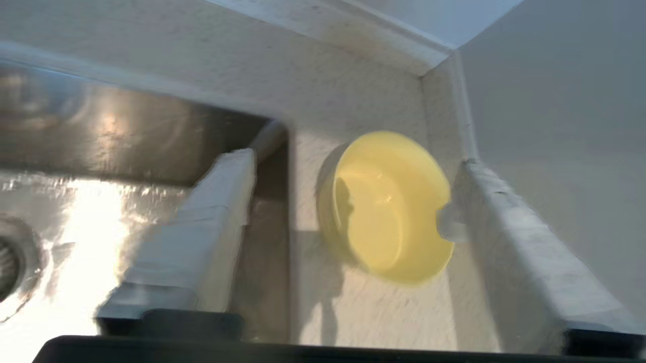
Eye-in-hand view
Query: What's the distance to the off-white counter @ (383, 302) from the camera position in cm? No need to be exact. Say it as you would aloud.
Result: twenty-nine centimetres
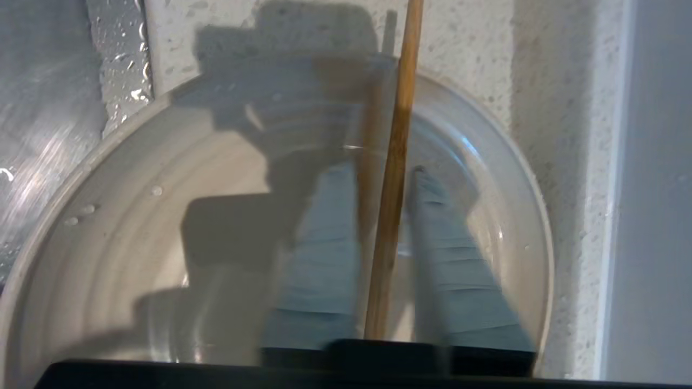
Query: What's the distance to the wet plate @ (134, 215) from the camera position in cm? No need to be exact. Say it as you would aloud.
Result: twelve centimetres
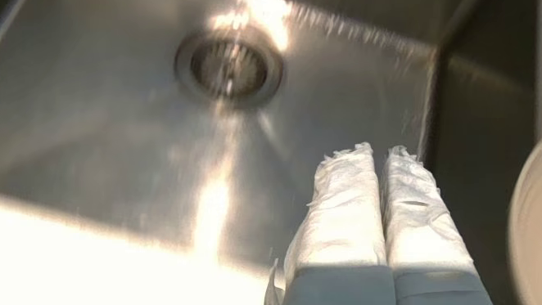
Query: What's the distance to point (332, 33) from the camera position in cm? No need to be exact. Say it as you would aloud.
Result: sixty-seven centimetres
